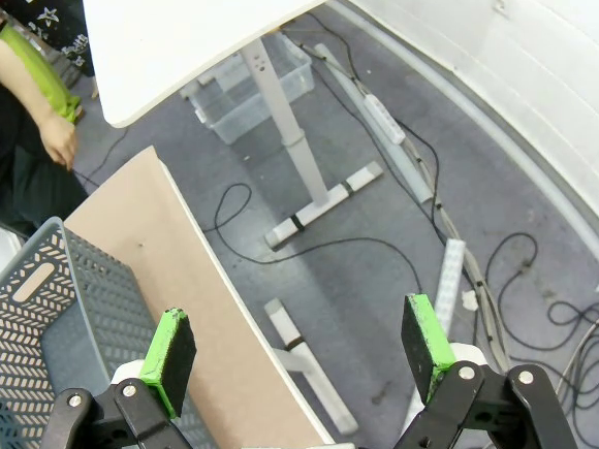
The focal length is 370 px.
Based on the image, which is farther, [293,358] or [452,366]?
[293,358]

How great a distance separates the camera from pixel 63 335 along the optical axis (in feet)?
1.386

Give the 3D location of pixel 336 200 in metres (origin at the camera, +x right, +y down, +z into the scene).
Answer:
(0.133, -0.087, 1.369)

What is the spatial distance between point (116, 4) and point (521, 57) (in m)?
1.196

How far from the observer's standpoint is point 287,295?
1.319 metres

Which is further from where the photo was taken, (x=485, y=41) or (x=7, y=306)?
(x=485, y=41)

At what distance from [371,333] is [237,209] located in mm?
722

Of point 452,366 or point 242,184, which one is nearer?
point 452,366

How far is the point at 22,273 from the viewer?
35.1 cm

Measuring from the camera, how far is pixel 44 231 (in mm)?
333

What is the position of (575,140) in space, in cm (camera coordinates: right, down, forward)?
(88.1, -27.3, 95.4)

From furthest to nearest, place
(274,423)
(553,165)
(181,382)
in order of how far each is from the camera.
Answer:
(553,165), (274,423), (181,382)

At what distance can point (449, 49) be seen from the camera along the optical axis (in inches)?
51.27

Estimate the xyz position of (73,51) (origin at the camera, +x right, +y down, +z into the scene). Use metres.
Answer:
(-1.365, -1.052, 1.816)

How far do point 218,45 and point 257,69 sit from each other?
0.585 ft

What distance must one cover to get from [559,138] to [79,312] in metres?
1.365

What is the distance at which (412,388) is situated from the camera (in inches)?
42.66

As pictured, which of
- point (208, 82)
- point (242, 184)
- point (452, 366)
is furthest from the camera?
point (208, 82)

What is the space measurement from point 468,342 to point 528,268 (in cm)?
32.9

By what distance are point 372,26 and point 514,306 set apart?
4.758ft

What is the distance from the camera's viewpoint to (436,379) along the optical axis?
0.092 meters

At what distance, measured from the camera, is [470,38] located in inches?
44.97

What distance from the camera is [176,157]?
5.639ft
